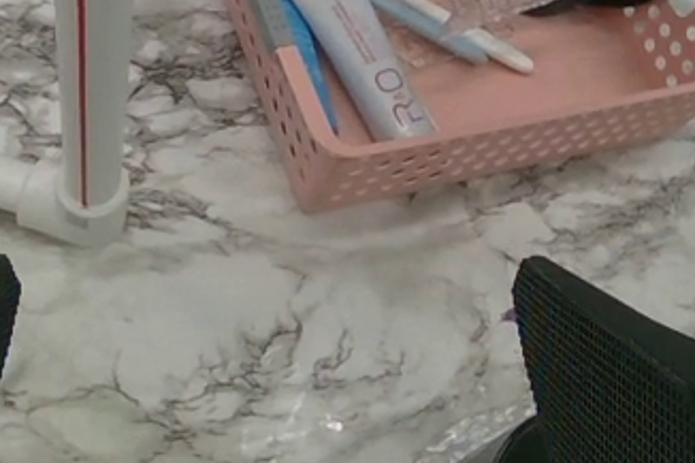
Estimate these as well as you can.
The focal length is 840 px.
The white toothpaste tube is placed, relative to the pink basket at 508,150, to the left in this shot.
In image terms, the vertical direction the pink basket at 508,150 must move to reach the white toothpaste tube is up.
